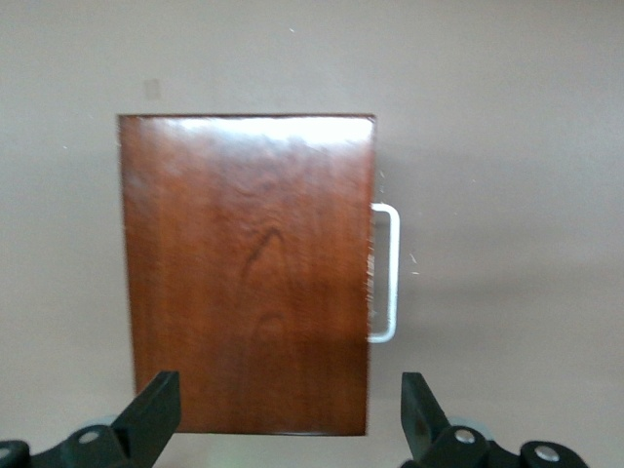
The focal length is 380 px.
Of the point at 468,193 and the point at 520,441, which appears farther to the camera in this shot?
the point at 520,441

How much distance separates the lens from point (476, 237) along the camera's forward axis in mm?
586

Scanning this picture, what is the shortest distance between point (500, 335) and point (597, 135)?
33.8 centimetres

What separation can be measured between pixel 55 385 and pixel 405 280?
0.620m

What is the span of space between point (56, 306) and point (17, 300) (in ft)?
0.216

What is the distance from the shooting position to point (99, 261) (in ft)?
2.002

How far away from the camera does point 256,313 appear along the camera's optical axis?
396 millimetres

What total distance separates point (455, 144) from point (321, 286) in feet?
1.088

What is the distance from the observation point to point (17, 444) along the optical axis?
0.104m

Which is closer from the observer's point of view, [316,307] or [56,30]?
[316,307]

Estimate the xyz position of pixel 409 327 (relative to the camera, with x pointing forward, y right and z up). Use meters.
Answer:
(0.610, 0.152, -0.144)

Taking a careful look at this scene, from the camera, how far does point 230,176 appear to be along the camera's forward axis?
37.8 centimetres

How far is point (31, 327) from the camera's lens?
629 mm

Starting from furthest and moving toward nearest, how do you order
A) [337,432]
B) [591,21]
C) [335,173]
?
[591,21] → [337,432] → [335,173]

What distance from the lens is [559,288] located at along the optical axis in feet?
1.948

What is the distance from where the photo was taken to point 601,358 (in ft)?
1.995

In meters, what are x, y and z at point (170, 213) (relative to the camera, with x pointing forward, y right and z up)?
(0.384, -0.148, 0.026)
